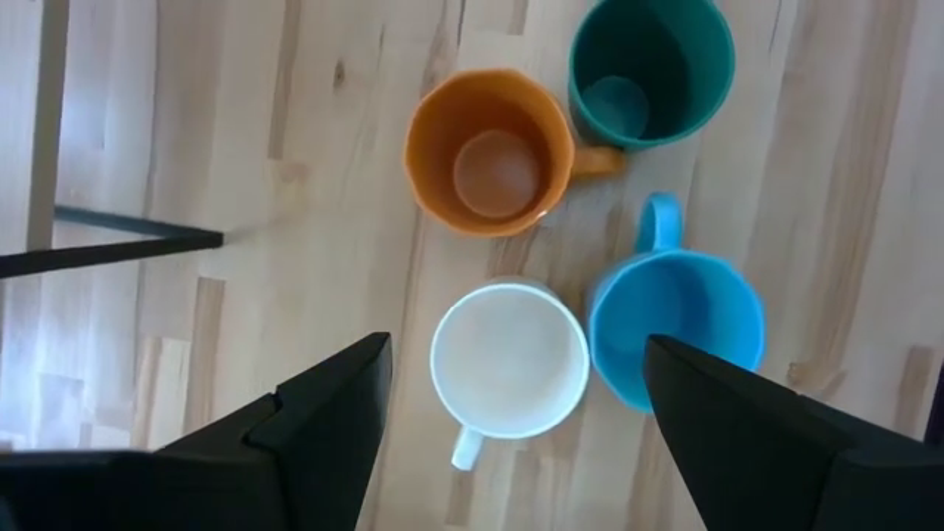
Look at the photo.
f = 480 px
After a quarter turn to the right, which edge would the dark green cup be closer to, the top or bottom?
Bottom.
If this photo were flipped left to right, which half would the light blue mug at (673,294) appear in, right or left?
Left.
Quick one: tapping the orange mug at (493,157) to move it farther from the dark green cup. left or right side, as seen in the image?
Right.
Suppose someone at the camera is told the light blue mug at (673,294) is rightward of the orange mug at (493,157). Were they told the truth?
Yes.
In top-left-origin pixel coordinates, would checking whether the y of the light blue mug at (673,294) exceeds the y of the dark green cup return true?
Yes.
